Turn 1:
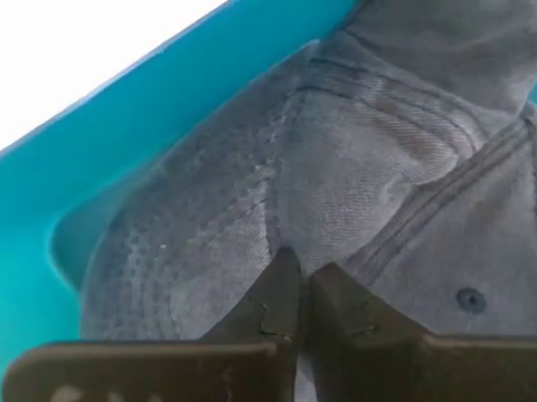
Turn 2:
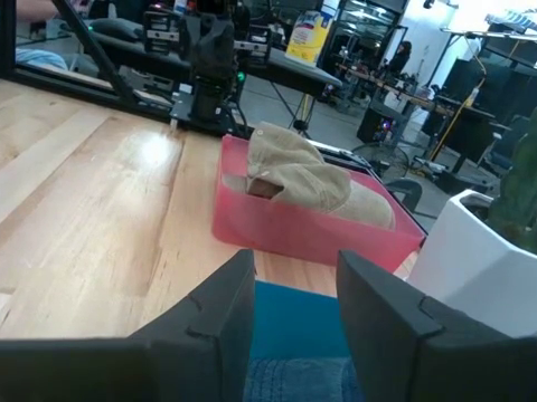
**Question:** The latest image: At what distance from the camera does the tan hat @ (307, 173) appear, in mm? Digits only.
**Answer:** 416

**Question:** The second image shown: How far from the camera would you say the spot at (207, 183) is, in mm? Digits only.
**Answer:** 527

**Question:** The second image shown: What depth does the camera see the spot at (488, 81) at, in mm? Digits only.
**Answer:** 3729

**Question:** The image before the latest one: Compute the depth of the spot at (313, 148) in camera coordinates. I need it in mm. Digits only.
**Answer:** 119

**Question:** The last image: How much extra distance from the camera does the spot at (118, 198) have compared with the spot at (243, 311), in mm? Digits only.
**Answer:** 345

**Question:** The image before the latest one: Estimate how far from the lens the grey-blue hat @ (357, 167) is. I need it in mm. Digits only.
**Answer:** 116

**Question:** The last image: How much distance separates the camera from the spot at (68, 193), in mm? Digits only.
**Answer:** 398

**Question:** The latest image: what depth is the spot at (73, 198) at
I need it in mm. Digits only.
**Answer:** 393

